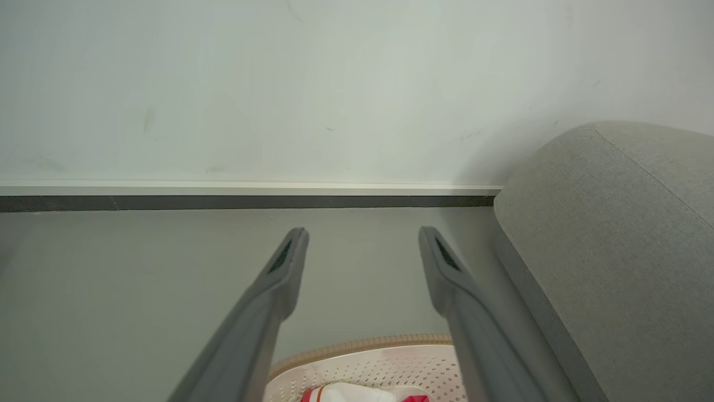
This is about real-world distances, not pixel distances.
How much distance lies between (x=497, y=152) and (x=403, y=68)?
0.323 metres

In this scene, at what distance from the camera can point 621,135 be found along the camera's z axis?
388 mm

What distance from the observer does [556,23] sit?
16.38 inches

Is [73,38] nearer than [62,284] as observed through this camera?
Yes

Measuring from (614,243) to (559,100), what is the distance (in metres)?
0.333

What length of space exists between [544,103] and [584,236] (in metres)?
0.297

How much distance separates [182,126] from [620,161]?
658 millimetres

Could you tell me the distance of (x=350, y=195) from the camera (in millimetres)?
605

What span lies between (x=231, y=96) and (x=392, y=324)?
45.8 cm

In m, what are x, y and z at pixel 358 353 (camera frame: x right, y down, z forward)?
(0.002, 0.154, 0.296)

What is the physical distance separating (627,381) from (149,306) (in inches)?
27.20

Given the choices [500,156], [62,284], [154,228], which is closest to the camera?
[62,284]

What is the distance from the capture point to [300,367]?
27.6cm

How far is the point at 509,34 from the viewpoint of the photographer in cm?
41.7

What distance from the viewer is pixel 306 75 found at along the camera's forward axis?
1.333 ft

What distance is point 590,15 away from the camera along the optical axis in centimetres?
41.4

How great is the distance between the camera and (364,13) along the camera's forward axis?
36.0 centimetres

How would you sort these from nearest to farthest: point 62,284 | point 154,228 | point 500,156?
1. point 62,284
2. point 154,228
3. point 500,156

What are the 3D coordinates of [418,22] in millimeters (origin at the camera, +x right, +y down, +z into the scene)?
(89, -275, 382)

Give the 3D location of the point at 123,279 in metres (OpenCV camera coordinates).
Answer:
(-0.386, 0.109, 0.433)

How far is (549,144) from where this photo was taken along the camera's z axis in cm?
46.8

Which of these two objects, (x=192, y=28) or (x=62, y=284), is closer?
(x=192, y=28)

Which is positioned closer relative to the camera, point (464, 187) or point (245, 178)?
point (245, 178)
